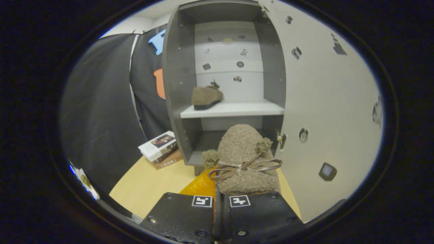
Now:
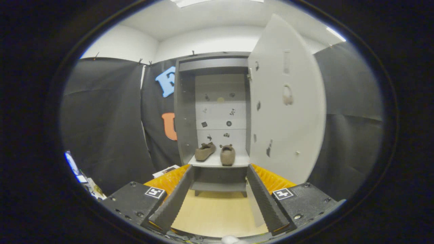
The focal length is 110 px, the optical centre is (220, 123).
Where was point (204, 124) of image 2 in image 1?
[207, 67]
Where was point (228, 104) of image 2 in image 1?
[237, 44]
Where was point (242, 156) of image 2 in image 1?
[262, 103]
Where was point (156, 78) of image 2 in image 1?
[149, 41]
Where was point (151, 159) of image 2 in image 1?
[142, 129]
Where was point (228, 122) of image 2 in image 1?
[238, 63]
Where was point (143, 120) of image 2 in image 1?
[133, 84]
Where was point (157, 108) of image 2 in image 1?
[148, 67]
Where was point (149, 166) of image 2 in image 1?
[141, 139]
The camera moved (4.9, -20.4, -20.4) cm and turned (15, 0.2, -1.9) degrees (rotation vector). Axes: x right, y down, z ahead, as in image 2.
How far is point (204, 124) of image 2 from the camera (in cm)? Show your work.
In image 1: (207, 67)
Lens distortion: too large to triangulate
Depth by eye ~ 76.2 cm
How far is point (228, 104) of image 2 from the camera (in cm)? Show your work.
In image 1: (237, 44)
Lens distortion: too large to triangulate
Depth by eye ~ 74.2 cm
